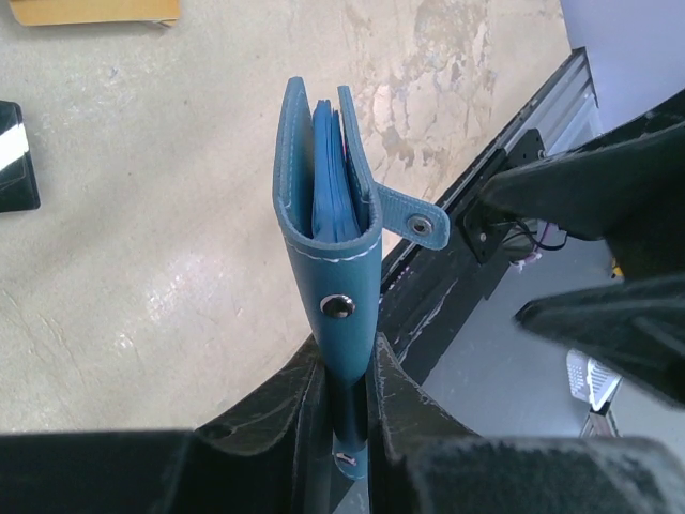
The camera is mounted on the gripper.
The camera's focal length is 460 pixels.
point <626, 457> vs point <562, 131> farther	Point <562, 131>
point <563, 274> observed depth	669 mm
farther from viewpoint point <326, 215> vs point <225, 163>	Point <225, 163>
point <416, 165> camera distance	462 mm
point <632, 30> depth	607 mm
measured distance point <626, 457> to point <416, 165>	447 mm
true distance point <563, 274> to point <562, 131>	211 mm
